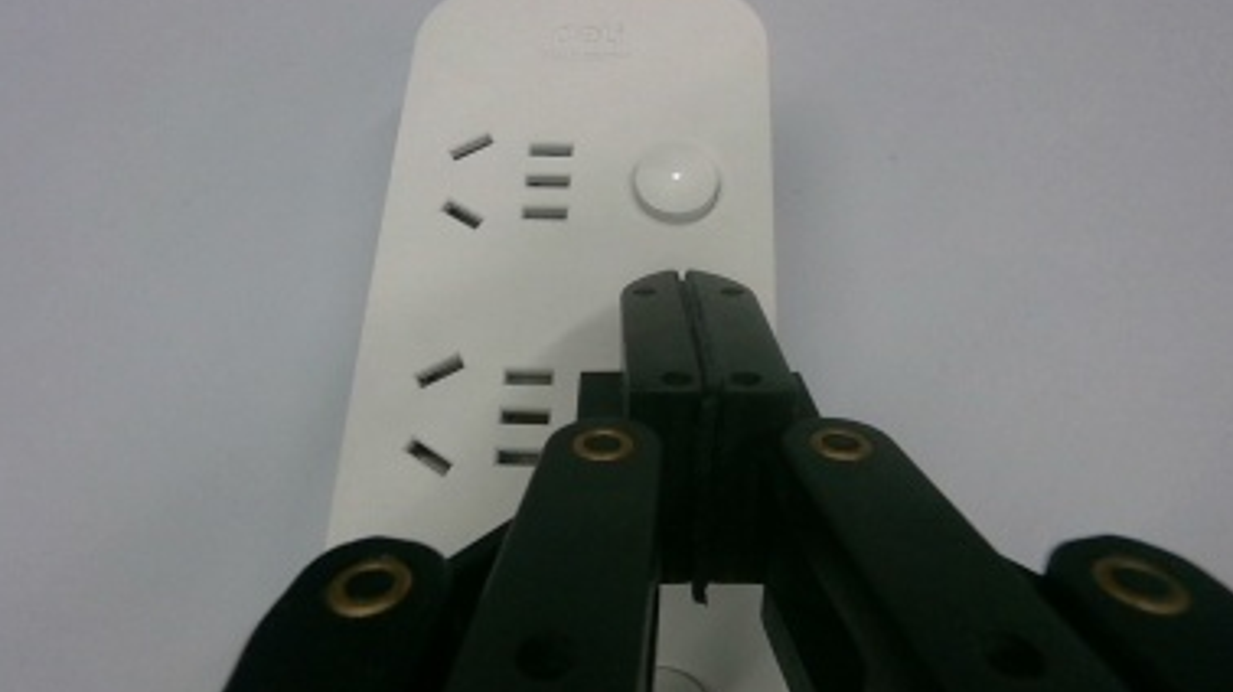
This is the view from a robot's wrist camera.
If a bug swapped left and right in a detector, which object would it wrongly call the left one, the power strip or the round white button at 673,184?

the round white button

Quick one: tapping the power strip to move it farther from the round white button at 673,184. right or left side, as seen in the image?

right

